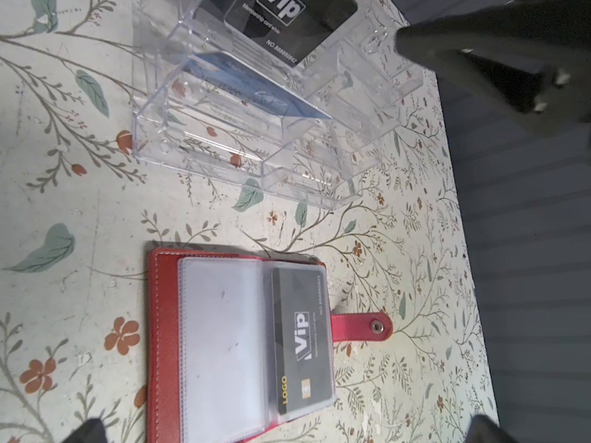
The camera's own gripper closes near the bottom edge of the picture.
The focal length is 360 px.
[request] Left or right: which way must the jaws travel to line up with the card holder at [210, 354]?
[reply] Left
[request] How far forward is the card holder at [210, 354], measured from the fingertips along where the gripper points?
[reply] 85 mm
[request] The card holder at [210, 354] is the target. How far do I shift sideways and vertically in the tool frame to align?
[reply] 40 mm left, 58 mm down
